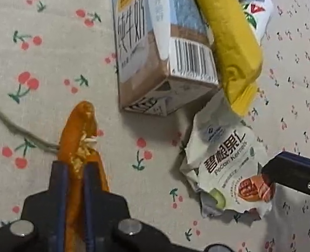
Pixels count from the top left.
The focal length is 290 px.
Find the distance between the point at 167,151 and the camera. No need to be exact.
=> Around 179 millimetres
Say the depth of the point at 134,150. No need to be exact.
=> Around 167 millimetres
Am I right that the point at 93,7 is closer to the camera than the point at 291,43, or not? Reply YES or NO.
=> YES
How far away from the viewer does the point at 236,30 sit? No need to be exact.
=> Around 155 millimetres
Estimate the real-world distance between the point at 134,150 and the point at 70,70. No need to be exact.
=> Around 59 millimetres
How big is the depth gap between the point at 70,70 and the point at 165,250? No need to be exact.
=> Around 82 millimetres
